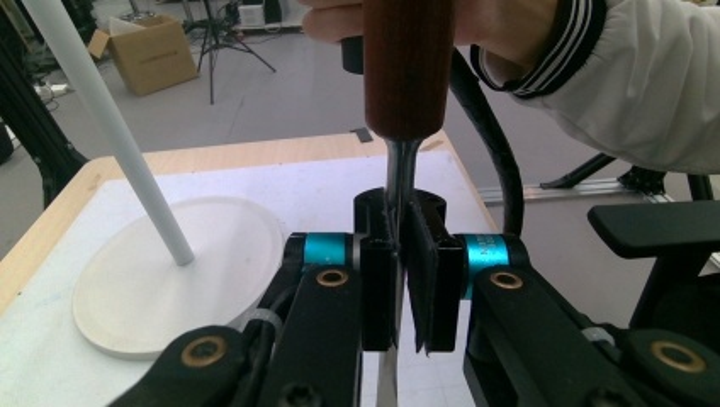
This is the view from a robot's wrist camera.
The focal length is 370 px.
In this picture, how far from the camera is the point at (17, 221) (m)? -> 1.447 m
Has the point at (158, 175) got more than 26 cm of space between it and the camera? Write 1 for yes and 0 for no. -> 1
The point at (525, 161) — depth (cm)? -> 159.0 cm
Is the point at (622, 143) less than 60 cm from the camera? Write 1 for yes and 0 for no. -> 1
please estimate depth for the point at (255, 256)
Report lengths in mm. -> 385 mm
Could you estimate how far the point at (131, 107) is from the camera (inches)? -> 88.2 in
